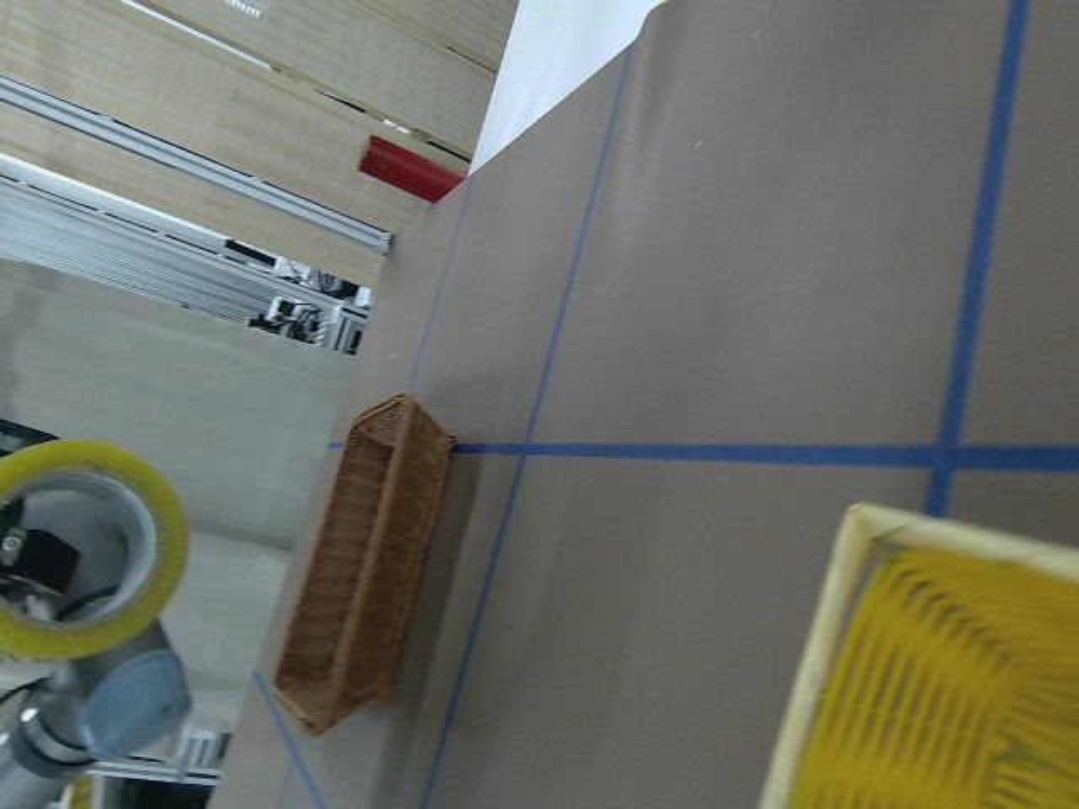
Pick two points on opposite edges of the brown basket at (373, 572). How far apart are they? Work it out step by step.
True size ~ 32.7 cm
Opposite edges: (320, 732), (408, 394)
Apparent size = sqrt((408 - 320)**2 + (732 - 394)**2) = 349 px
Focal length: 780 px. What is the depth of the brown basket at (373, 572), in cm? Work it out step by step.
Depth = focal length * true size / apparent size = 780 * 32.7 / 349 = 73.1 cm
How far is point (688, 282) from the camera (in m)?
0.53
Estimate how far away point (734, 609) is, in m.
0.40
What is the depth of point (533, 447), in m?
0.66
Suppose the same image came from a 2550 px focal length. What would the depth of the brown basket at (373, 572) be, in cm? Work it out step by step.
Depth = focal length * true size / apparent size = 2550 * 32.7 / 349 = 238.9 cm
